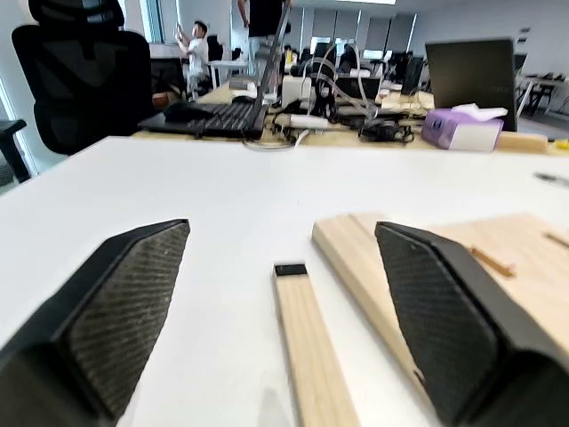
Which one is deeper in the image, the crossbar seen at column 308, row 347 or the surface at column 332, row 401? crossbar seen at column 308, row 347
At what distance from the camera does the surface at column 166, row 245 appear in cm? Just the number. 8.2
what is the distance from camera to the surface at column 449, row 140 minus the distance to the surface at column 315, row 277
(Unit: cm) Just the number. 33.5
Please tell me the depth of the surface at column 188, row 394 as seen from the camera. (Unit: cm) Just the number. 14.5
Camera-to-surface at column 252, row 391 range in cm? Just the number. 14.7
